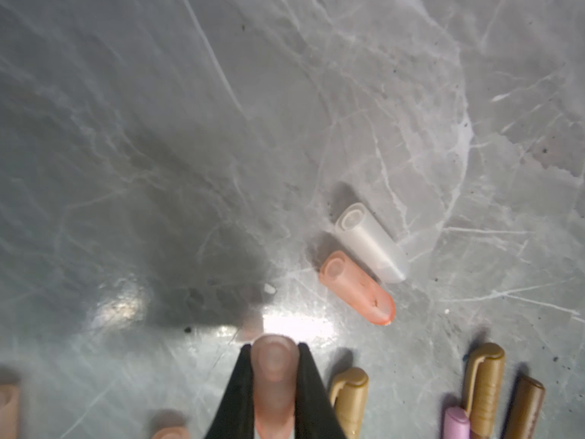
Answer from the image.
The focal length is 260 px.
To crop the translucent pink cap at (x=274, y=394) out of the photo while keeping the orange-pink cap at (x=358, y=289), which edge should you trim from: bottom or top?
bottom
Moving your eyes downward from the top of the picture, which do you hit first: the orange-pink cap at (x=358, y=289) or the translucent pink cap at (x=274, y=394)?
the orange-pink cap
